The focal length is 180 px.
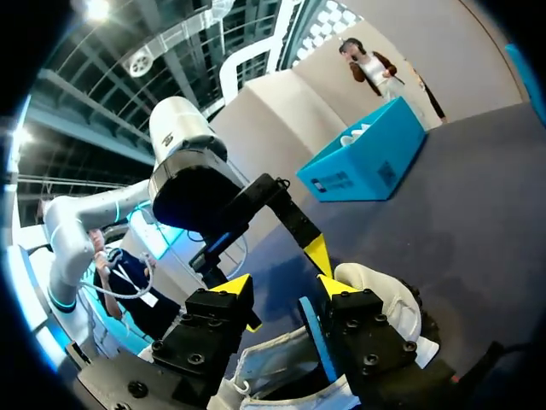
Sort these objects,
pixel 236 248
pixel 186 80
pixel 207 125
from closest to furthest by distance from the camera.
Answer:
pixel 207 125
pixel 236 248
pixel 186 80

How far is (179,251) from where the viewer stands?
62.87 inches

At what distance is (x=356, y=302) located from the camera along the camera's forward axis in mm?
71

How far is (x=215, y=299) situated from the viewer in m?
0.077

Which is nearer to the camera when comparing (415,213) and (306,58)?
(415,213)

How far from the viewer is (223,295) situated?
0.265 ft

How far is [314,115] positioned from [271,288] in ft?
5.989

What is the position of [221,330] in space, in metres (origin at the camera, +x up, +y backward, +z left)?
(-0.052, -0.061, 0.027)

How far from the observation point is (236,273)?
0.740 meters

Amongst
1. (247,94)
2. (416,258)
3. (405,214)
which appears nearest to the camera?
(416,258)

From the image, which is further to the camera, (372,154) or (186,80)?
(186,80)

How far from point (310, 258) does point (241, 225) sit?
7.7cm

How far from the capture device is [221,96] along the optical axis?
4.666m

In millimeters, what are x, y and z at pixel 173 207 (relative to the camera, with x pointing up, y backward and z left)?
(2, -123, 88)

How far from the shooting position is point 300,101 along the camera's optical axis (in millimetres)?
1687

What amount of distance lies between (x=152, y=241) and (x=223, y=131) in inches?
54.70

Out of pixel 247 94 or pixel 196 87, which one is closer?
pixel 247 94

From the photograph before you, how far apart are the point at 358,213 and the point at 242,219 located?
11.96 inches

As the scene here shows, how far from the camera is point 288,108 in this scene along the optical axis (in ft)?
5.252

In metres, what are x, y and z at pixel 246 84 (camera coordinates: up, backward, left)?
(1.242, -1.443, 0.382)

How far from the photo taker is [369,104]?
1.587 m

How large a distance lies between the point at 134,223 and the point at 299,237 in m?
2.084

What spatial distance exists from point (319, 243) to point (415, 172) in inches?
13.09
